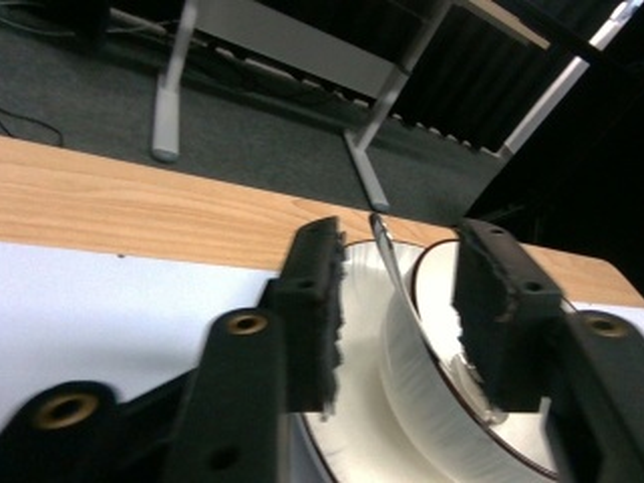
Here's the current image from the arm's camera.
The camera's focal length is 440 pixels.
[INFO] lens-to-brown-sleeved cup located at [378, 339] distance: not in frame
[INFO] sensor-to-point at [375, 419] distance: 0.191 meters
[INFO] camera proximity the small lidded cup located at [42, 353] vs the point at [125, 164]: no small lidded cup visible
